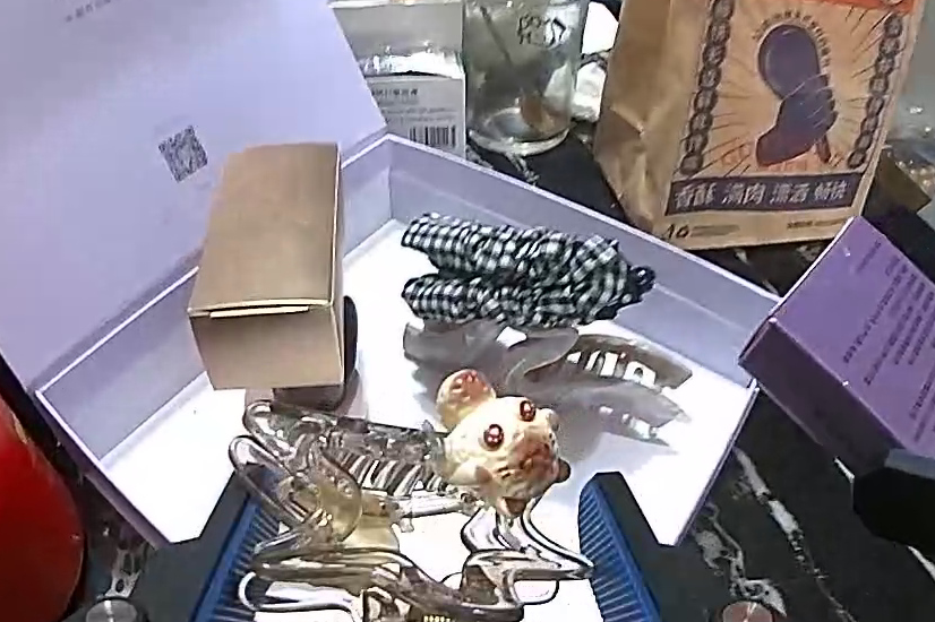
the checked scrunchie span across (mm)	35
the checked scrunchie size along longest axis (mm)	82
the brown paper bag at (748,111)/the checked scrunchie closer to camera	checked scrunchie
